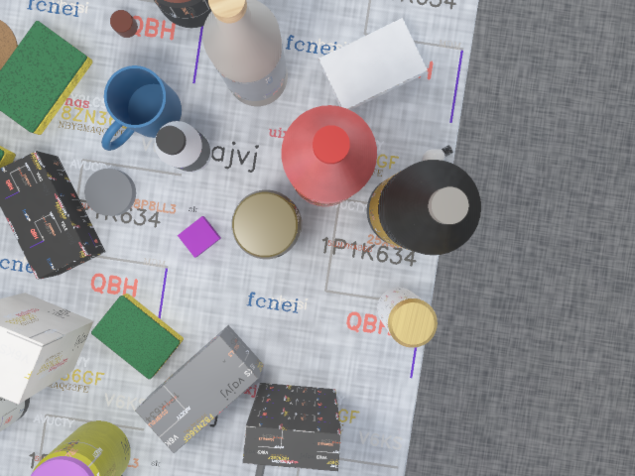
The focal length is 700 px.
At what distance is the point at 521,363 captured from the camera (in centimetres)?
169.0

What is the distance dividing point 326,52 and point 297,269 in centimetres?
27.3

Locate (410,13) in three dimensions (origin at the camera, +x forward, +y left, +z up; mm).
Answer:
(867, -115, 279)

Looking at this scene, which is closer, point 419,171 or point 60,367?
point 419,171

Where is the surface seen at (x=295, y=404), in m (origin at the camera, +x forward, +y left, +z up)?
(0.788, 0.025, -0.188)

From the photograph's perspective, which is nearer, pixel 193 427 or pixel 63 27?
pixel 193 427

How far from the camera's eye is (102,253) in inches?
34.17

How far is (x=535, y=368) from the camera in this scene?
1690mm

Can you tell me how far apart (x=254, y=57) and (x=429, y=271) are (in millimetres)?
361

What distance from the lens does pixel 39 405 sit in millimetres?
877

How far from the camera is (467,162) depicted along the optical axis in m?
1.678

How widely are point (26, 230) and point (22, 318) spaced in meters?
0.105

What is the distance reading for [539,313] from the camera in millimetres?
1687

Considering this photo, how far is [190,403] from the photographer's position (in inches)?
31.32

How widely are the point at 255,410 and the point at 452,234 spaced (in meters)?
0.299

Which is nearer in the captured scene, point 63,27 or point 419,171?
point 419,171

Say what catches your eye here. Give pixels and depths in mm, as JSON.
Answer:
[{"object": "cylinder", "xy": [123, 24], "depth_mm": 840}, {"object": "box", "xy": [37, 344], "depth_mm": 710}]

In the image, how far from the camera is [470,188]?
621 millimetres
